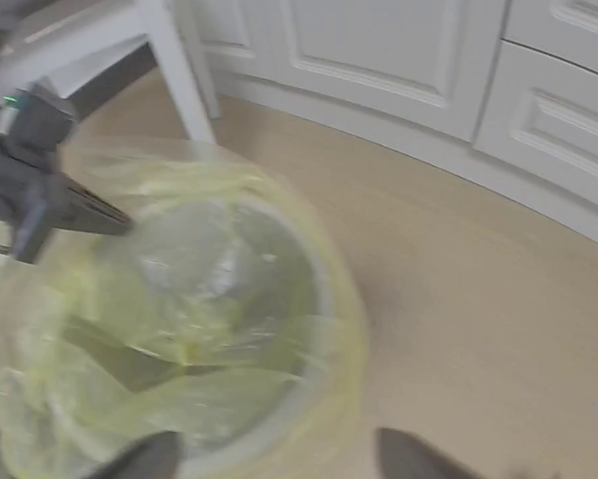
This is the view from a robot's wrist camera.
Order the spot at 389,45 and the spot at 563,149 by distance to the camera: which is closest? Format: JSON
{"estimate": "spot at 563,149"}
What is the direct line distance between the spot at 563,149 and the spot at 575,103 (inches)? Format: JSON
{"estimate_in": 2.9}
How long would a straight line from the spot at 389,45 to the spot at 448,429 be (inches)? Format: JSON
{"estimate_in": 20.9}
